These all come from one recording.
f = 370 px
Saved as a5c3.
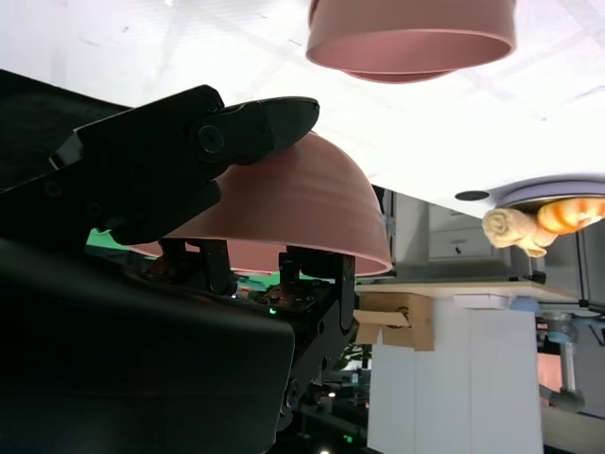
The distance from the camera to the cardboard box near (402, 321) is 83.3 inches.
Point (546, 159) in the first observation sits 20.5 inches from the camera.
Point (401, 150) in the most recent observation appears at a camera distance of 21.3 inches.
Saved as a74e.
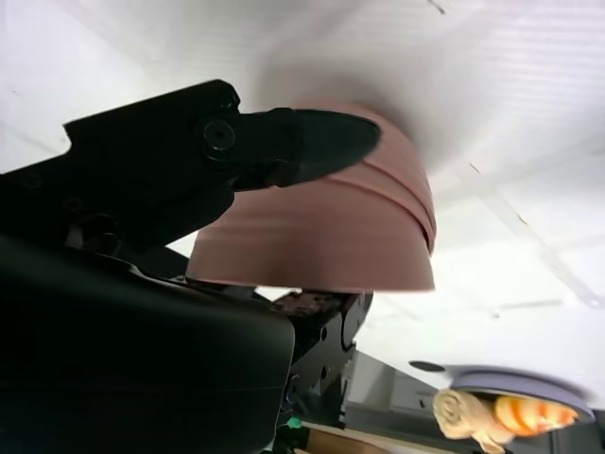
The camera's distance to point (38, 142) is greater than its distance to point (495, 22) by 7.0 inches.
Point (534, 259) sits 11.3 inches from the camera.
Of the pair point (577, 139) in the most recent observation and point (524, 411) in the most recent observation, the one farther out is point (524, 411) in the most recent observation.
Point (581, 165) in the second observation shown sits 7.8 inches from the camera.
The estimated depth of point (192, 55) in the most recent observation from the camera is 8.0 inches.
